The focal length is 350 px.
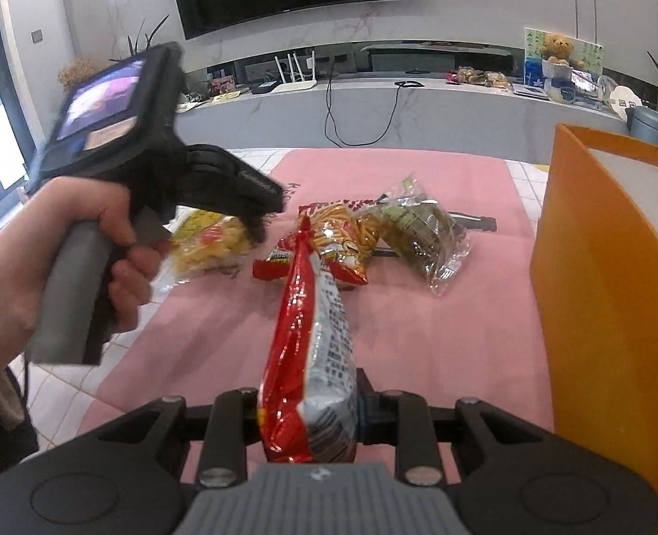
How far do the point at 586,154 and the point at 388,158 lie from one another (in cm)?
31.1

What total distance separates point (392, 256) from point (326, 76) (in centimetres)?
160.2

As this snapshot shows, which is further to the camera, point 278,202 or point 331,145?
point 331,145

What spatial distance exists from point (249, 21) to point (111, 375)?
1.902m

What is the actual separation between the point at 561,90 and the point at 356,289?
148.4cm

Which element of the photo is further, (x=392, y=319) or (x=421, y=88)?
(x=421, y=88)

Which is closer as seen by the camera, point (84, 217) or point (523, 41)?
point (84, 217)

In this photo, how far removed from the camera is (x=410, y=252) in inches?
9.09

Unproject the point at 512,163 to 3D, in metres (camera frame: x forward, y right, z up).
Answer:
(0.383, 0.229, 0.134)

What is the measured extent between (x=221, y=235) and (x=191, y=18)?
1929 mm

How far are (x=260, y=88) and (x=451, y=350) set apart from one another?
69.22 inches

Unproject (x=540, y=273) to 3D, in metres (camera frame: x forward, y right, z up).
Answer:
(0.202, 0.140, -0.002)

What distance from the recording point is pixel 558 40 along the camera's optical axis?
105.2 centimetres

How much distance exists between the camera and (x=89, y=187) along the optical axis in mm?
135

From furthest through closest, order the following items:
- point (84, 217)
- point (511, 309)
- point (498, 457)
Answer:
1. point (511, 309)
2. point (84, 217)
3. point (498, 457)

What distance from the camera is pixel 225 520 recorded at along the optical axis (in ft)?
0.142

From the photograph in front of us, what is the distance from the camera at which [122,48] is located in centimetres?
174.9

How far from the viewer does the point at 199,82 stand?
184.0cm

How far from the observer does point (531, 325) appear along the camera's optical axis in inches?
7.75

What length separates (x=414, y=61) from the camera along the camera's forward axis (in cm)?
144.8

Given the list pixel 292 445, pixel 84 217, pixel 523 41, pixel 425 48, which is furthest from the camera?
pixel 425 48

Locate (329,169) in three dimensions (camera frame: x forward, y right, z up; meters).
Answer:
(0.416, 0.001, 0.120)

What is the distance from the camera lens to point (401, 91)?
128.8 centimetres
